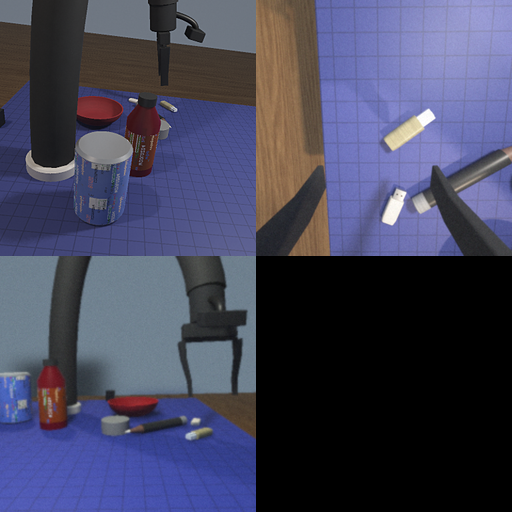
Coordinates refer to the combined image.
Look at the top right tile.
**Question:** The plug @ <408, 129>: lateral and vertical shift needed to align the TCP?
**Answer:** Approximately 2.9 cm right and 1.4 cm up.

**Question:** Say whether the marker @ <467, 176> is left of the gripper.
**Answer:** no

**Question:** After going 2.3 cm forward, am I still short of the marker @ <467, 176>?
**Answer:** yes

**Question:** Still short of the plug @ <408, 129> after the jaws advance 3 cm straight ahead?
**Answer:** yes

